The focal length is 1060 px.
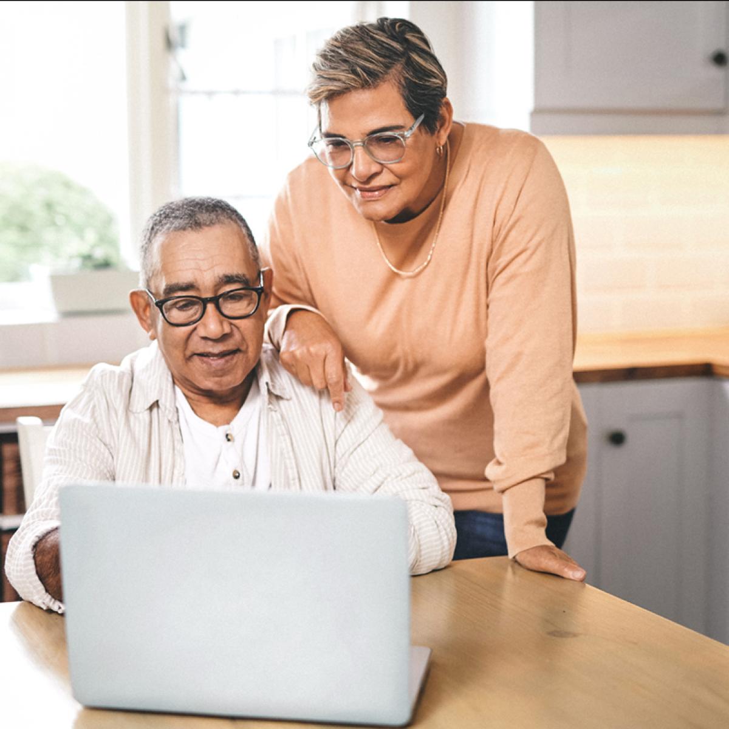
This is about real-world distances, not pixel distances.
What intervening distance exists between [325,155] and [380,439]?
1.59 feet

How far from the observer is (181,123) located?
3.21 meters

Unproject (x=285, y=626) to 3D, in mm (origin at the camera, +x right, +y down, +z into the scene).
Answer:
(-75, 249, 1004)

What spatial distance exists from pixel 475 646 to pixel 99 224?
233cm

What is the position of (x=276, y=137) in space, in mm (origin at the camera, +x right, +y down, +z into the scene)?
(-274, -709, 3311)

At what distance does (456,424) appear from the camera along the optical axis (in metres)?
1.91

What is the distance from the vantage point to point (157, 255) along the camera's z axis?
5.33 ft

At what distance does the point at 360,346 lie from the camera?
1881 mm

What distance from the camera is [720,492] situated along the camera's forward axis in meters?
2.91

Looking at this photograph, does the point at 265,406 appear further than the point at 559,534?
No

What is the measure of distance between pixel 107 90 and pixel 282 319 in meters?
1.73

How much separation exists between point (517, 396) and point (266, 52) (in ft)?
6.59

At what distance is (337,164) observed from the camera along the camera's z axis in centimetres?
162

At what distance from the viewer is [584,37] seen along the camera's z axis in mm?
2945

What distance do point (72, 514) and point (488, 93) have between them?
2458 millimetres

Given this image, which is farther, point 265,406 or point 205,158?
point 205,158

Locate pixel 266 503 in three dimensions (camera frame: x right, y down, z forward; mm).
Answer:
(-90, 128, 979)

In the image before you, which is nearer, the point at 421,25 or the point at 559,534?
the point at 559,534

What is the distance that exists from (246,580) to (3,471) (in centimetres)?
152

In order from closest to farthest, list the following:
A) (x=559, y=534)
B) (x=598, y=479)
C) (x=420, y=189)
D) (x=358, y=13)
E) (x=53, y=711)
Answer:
1. (x=53, y=711)
2. (x=420, y=189)
3. (x=559, y=534)
4. (x=598, y=479)
5. (x=358, y=13)

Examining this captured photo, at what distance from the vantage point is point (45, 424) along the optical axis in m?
2.38

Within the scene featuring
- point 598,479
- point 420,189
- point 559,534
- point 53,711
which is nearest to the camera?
point 53,711

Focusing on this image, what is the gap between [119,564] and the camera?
1.01 m
